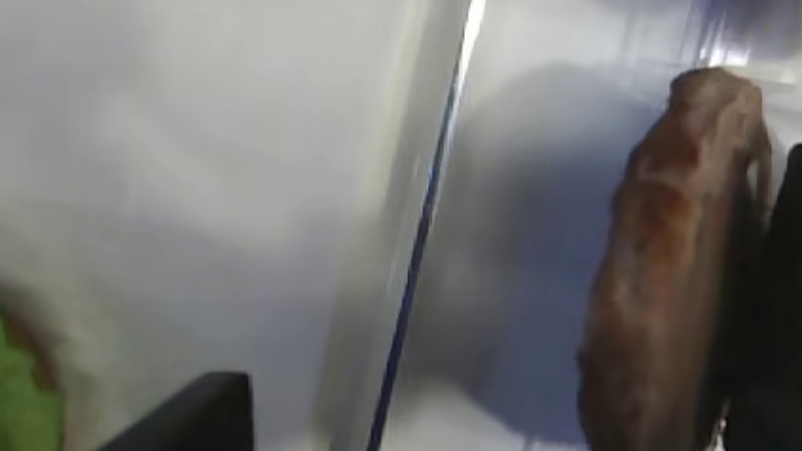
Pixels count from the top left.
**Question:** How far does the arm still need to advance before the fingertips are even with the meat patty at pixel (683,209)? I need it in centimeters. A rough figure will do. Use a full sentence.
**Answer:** The remaining forward travel before the fingers are even with the meat patty at pixel (683,209) is 4 centimetres.

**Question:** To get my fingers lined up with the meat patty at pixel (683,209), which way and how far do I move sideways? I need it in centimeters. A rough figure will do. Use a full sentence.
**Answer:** The left/right displacement of the meat patty at pixel (683,209) relative to the tool tip is 3 centimetres to the right.

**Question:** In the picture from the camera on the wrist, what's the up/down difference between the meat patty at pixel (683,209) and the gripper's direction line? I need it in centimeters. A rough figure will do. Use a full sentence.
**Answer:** The vertical component of the meat patty at pixel (683,209)'s offset from the gripper axis, in the wrist image, is 2 centimetres up.

